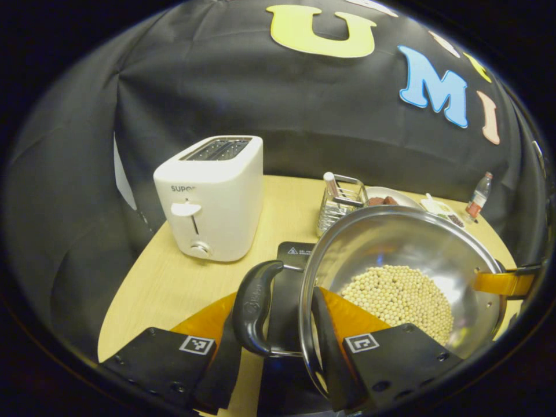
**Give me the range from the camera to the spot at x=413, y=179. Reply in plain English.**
The camera is 53.7 centimetres from the spot at x=413, y=179.

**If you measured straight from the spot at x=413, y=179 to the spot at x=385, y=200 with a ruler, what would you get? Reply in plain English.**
Estimated: 22.9 centimetres.

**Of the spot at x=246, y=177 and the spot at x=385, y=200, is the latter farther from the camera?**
Yes.

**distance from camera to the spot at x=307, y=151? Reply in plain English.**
That's 52.6 centimetres.

